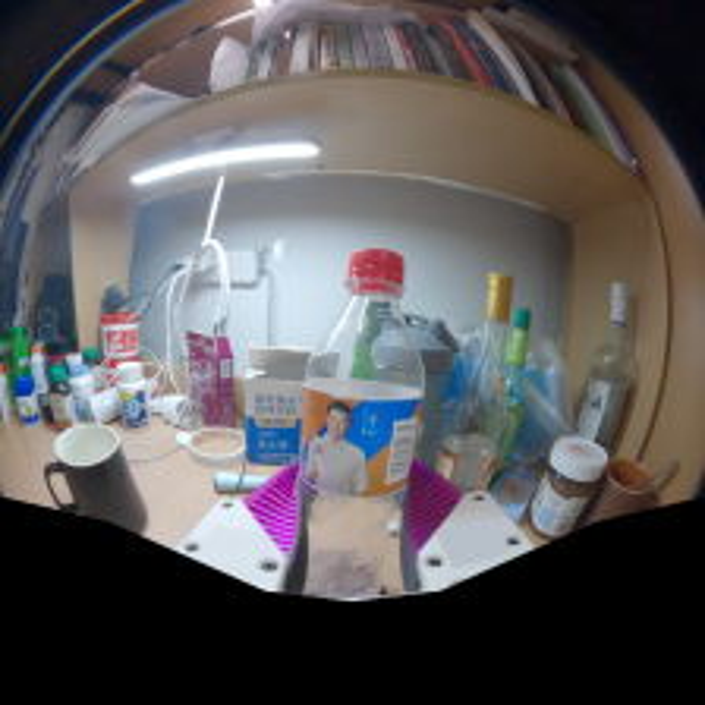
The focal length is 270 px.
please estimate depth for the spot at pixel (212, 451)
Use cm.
Somewhere near 35.8cm.
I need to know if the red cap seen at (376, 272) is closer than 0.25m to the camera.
yes
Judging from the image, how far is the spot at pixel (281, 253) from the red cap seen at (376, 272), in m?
Around 0.526m, point to point.
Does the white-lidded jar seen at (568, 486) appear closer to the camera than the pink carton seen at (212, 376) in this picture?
yes
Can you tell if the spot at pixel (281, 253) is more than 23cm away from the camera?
yes
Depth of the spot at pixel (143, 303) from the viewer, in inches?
The depth is 22.9in.
